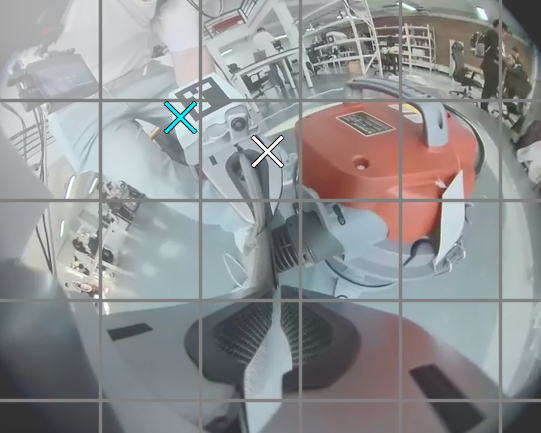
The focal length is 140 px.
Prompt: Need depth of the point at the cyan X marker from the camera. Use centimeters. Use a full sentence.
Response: The camera is separated from the point at the cyan X marker by 13 centimetres.

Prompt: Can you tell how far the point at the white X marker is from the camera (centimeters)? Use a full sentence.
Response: The range from the camera to the point at the white X marker is 17 centimetres.

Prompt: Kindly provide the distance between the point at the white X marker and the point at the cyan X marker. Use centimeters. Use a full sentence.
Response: The point at the white X marker and the point at the cyan X marker are 12 centimetres apart.

